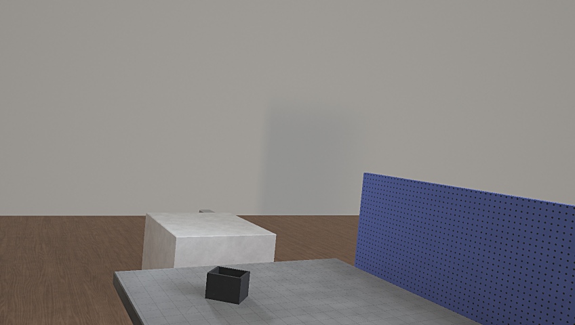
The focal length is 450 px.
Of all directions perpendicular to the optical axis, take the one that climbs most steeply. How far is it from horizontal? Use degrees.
88
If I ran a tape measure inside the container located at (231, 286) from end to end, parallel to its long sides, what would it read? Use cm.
6.2
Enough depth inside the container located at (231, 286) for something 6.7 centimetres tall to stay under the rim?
No.
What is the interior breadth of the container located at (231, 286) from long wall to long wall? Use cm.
4.5
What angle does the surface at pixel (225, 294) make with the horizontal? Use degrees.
90
